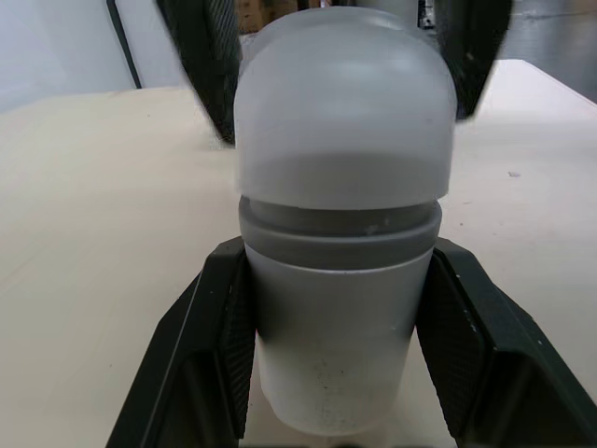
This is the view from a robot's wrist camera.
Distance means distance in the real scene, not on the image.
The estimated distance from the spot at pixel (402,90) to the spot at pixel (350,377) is 5.9 cm.
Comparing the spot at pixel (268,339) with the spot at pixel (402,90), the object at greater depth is the spot at pixel (268,339).
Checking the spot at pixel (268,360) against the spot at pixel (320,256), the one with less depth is the spot at pixel (320,256).
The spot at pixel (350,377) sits 7.9 cm from the camera.
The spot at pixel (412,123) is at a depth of 6.0 cm.
